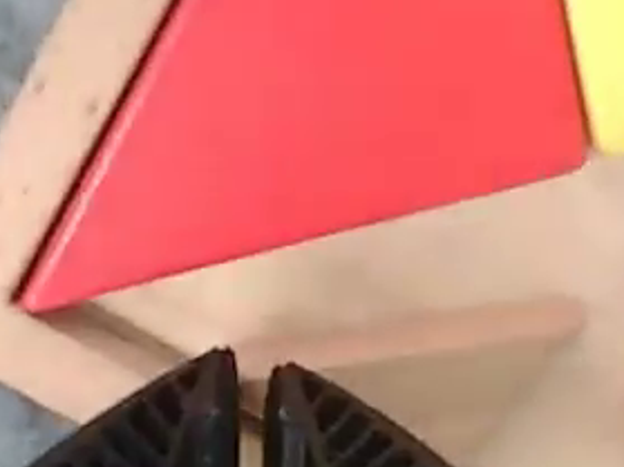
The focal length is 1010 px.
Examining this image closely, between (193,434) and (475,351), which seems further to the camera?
(475,351)

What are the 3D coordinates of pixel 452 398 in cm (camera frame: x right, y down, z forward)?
(1.8, 2.1, 12.8)

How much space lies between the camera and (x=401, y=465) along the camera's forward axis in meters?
0.102

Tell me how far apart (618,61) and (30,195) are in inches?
2.60

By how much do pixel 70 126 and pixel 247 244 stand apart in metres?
0.024

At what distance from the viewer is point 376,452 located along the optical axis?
0.105 metres

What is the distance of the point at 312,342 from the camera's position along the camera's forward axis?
126 mm

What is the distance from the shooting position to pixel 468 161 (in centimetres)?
11.3

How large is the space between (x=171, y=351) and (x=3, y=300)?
0.071 ft

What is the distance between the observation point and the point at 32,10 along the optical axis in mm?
114

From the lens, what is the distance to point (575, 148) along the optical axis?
113 mm

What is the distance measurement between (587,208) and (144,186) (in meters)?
0.052

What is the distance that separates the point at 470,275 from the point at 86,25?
0.176ft

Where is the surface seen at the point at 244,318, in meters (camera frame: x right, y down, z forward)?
(-0.008, 0.010, 0.124)

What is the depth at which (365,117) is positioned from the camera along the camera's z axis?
0.367ft

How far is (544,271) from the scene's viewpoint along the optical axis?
0.124 meters

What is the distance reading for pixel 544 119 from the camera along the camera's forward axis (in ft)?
0.368

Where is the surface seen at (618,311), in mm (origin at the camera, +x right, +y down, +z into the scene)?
(37, 10, 126)
